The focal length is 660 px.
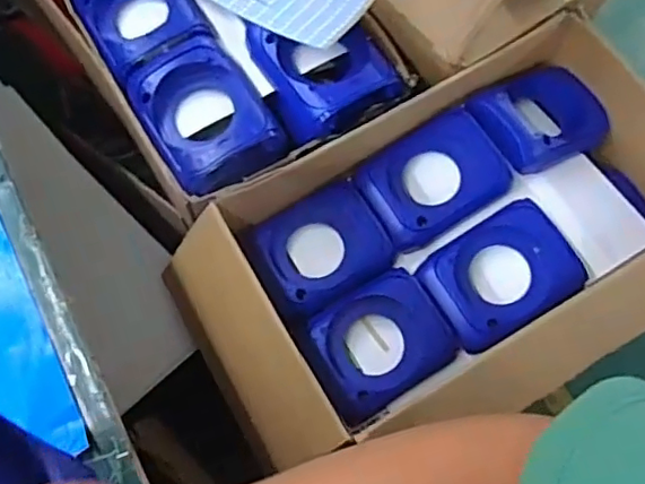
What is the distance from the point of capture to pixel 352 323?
1.024 m

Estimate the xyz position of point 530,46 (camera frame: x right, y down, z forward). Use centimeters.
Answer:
(34.2, -32.1, 108.0)

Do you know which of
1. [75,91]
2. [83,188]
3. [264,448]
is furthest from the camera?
[75,91]

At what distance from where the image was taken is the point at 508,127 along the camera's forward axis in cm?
105.3

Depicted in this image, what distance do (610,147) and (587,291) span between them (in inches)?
11.12

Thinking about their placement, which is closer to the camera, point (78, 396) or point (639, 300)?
point (78, 396)

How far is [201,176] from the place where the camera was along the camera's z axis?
939mm

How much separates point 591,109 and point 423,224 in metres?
0.373

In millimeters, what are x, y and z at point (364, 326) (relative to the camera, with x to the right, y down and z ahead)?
(66, 132, 1033)

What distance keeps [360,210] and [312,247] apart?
3.85 inches

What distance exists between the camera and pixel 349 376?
986mm

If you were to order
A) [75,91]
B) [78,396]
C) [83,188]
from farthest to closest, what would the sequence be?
[75,91] > [83,188] > [78,396]

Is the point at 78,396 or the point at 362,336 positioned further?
the point at 362,336

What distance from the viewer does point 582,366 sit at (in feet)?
3.344

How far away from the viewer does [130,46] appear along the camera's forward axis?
3.364 ft

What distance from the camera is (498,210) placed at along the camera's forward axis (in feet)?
3.443

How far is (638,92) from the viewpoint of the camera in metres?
1.043

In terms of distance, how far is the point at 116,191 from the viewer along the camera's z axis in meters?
1.111

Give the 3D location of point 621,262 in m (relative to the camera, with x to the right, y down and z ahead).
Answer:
(0.467, 0.033, 1.022)

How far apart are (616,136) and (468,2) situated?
37.0 cm

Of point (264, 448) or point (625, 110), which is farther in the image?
point (625, 110)

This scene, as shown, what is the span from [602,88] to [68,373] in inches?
36.97

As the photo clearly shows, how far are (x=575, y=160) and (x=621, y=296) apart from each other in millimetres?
248
